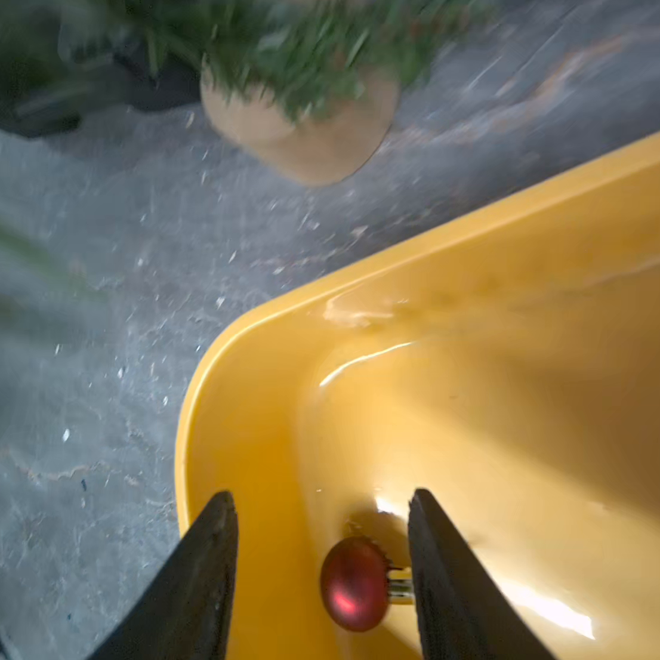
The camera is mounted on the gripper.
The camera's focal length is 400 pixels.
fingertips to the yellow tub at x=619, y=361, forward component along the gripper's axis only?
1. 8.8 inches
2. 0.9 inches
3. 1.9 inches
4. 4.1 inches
3
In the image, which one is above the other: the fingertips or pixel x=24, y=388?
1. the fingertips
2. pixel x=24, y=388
2
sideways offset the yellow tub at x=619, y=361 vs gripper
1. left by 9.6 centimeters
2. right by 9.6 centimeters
2
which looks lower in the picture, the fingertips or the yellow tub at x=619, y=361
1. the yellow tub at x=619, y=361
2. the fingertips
2
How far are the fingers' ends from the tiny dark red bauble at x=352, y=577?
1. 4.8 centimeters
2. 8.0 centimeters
2
